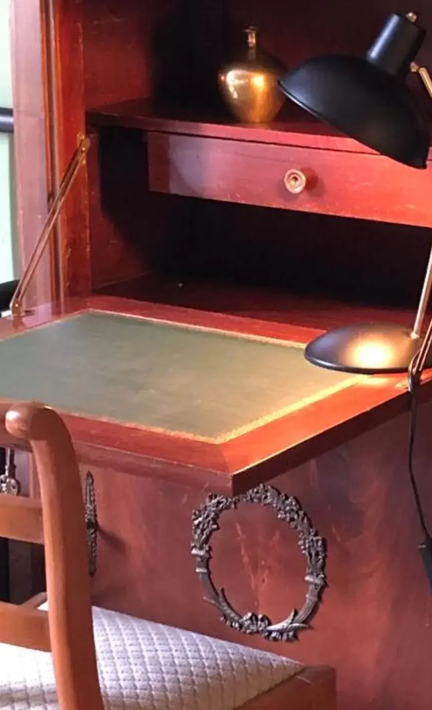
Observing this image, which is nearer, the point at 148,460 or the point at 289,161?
the point at 148,460

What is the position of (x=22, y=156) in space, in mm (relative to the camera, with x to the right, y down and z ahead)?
(-244, -251, 2161)

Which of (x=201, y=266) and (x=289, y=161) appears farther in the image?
(x=201, y=266)

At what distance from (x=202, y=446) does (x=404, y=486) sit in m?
0.44

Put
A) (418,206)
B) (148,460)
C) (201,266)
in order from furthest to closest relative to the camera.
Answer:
(201,266) → (418,206) → (148,460)

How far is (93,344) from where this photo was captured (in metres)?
1.97

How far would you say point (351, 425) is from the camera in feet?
5.58

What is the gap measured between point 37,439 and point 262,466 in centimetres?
22

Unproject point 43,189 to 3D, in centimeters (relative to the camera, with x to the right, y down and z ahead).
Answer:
(-22, -21, 216)

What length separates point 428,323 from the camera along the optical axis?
2.08m

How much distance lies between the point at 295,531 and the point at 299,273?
0.42 m

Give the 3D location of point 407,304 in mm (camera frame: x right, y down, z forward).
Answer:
(246, -65, 2194)

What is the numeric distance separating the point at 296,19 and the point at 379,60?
52 centimetres

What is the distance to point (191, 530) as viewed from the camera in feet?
7.12

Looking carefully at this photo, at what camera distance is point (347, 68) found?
1752 millimetres

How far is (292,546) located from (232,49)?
700mm

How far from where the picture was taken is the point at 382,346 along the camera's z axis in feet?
6.05

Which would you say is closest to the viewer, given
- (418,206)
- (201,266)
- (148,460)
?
(148,460)

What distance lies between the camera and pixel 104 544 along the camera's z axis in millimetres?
2259

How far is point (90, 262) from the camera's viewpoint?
224 centimetres

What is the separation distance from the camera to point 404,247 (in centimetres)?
225

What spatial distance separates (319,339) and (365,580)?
33cm
